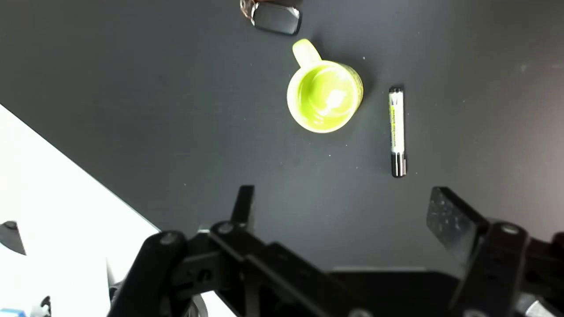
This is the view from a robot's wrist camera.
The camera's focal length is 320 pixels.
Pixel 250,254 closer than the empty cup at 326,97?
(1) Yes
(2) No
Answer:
1
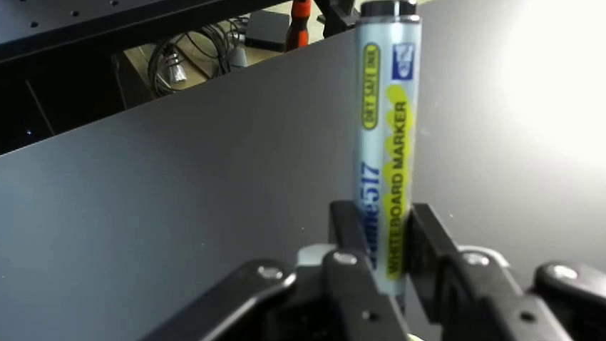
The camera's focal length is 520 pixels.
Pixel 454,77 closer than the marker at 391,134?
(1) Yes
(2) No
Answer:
2
